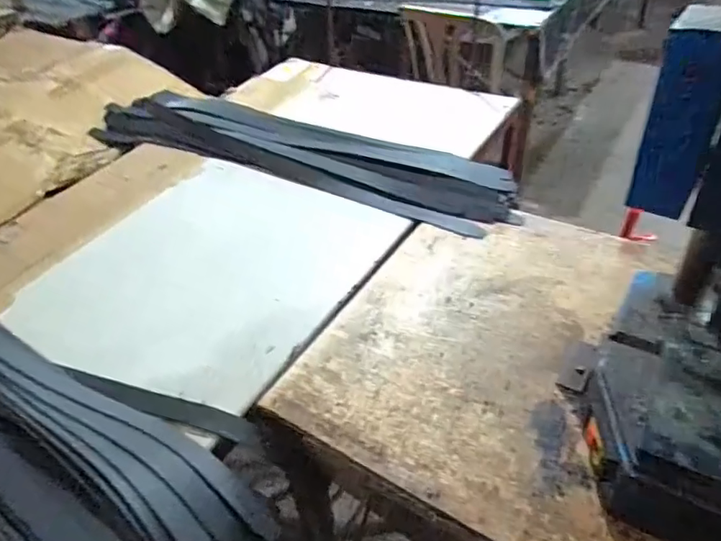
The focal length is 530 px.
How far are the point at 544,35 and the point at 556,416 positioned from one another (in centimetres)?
150.6

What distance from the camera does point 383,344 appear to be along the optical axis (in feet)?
2.621

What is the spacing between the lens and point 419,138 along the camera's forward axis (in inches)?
52.05

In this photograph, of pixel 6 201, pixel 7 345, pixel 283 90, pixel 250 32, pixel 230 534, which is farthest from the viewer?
pixel 250 32

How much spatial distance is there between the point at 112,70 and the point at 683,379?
5.375 ft

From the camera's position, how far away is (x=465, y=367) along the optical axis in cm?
75.1

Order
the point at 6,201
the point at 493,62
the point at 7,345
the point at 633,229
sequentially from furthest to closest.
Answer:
the point at 493,62
the point at 6,201
the point at 633,229
the point at 7,345

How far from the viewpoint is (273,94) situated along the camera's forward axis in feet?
4.937

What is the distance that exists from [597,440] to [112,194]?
3.596 feet

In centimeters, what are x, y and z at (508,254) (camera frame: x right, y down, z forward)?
(25.8, -2.8, 93.0)

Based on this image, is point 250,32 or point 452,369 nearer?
point 452,369

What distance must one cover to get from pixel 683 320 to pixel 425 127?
85.3 centimetres

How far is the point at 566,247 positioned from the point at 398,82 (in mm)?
811

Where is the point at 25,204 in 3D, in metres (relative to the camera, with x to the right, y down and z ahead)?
(-0.783, -0.154, 1.247)

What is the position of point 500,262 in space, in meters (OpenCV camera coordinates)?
(0.239, -0.013, 0.912)

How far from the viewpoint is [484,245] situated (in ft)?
3.102

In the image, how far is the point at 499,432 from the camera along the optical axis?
2.223 ft

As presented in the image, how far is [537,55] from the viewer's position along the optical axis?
1.812m

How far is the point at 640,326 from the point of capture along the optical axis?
26.04 inches

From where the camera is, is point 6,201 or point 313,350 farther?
point 6,201

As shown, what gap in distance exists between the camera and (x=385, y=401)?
0.724m

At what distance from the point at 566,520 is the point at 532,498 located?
0.041 metres

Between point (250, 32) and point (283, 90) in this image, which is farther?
point (250, 32)
